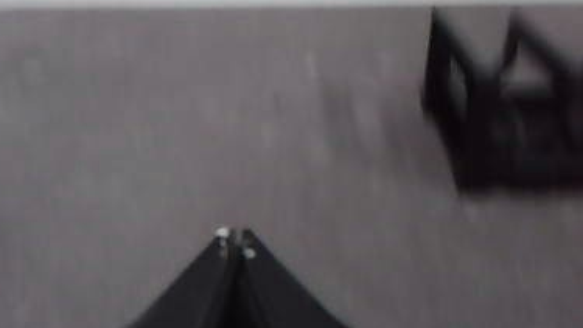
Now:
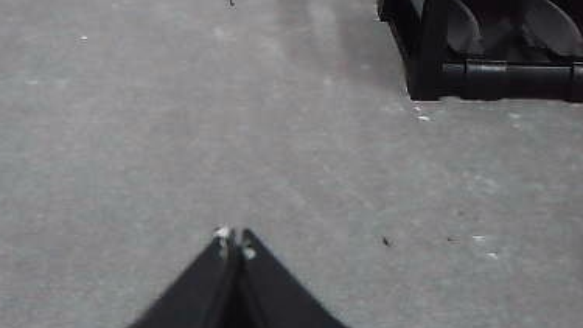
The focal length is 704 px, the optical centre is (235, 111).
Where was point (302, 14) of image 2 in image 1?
[346, 113]
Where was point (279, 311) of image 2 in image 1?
on the gripper
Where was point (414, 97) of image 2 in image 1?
[461, 193]
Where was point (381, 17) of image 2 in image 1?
[425, 114]
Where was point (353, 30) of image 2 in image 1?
[398, 127]
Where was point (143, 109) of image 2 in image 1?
[194, 208]
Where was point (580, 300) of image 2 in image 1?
out of view
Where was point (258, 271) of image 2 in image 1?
on the gripper
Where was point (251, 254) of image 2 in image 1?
on the gripper
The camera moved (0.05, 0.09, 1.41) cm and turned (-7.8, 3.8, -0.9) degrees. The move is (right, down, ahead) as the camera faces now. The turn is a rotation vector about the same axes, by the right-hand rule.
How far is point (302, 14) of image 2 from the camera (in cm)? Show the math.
Match in image 1: (346, 113)
Lens distortion: small
With the camera's turn undone = (346, 113) rotated by (7.8, -3.8, 0.9) degrees = (300, 18)
Parallax in y = 18 - 14 = 4 px, too small to triangulate
Estimated depth: about 49.5 cm
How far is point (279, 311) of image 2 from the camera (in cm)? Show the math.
Match in image 1: it moves with the camera, so can't triangulate
Estimated depth: about 9.7 cm
